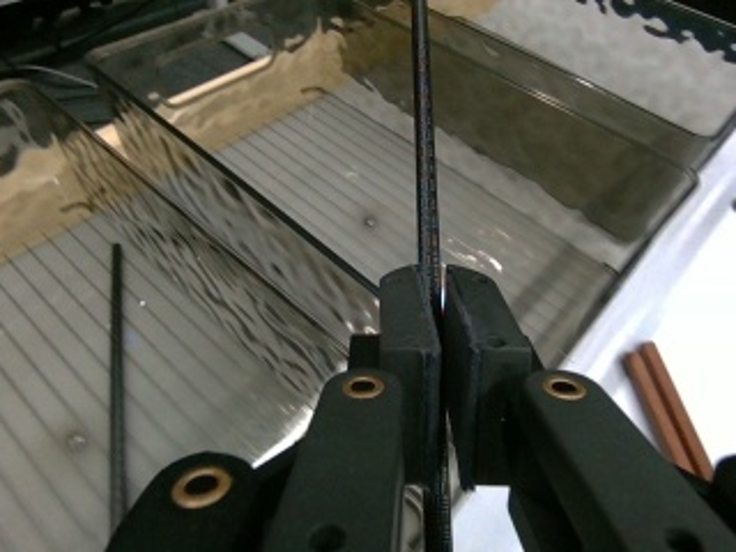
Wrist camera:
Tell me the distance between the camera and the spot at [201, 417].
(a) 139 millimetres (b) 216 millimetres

b

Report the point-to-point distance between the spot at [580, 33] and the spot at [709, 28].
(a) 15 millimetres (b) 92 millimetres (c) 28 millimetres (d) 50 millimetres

b

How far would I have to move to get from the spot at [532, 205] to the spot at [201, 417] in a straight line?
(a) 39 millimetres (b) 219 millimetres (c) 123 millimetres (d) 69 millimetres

b

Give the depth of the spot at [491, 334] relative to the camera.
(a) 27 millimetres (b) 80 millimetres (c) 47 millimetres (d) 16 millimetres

b

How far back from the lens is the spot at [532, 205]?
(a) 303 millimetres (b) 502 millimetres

a

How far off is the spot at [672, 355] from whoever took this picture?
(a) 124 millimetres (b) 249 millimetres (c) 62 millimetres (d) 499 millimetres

b

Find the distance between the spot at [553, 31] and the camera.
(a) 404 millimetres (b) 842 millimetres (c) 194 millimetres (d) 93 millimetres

a

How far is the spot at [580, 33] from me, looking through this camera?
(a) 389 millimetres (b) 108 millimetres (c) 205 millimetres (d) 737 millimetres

a

